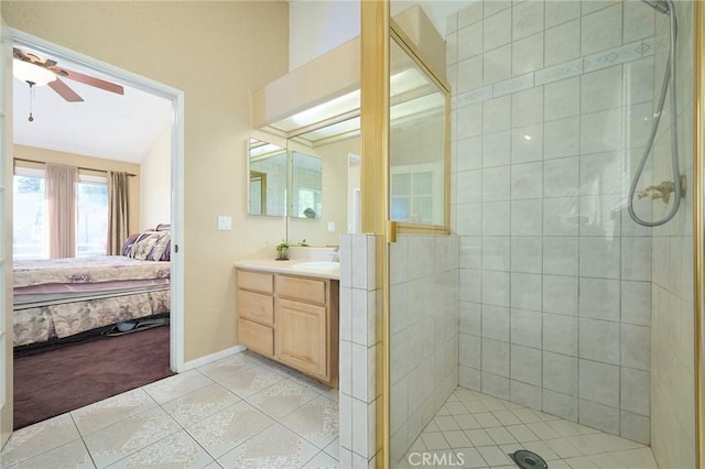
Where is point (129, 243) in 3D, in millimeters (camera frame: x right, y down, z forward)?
(-3384, 142, 4355)

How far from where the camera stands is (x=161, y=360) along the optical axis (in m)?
2.27

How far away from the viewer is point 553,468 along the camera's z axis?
46.6 inches

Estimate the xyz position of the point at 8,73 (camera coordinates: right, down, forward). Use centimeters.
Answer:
(-167, -78, 140)

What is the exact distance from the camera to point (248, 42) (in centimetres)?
256

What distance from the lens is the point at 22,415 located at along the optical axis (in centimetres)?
155

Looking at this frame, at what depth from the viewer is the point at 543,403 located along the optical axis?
1571mm

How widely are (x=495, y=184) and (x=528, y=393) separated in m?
1.21

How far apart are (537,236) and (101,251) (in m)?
6.53

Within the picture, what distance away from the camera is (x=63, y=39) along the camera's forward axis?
5.29 feet

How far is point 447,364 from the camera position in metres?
1.70

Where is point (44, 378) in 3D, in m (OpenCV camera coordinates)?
(-2.10, 0.98, 1.96)

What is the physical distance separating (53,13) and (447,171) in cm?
241

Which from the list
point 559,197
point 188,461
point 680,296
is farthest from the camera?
point 559,197

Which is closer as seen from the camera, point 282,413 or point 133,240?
point 282,413

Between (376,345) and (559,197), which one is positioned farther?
(559,197)

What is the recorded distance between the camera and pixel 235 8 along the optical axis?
2.44 metres

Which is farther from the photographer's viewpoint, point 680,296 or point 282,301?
point 282,301

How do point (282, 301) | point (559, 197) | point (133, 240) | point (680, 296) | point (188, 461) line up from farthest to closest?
1. point (133, 240)
2. point (282, 301)
3. point (559, 197)
4. point (188, 461)
5. point (680, 296)

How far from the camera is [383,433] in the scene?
117cm

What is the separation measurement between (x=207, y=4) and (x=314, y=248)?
6.95ft

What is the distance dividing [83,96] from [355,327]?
4.96 meters

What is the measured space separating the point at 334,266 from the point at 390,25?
153 cm
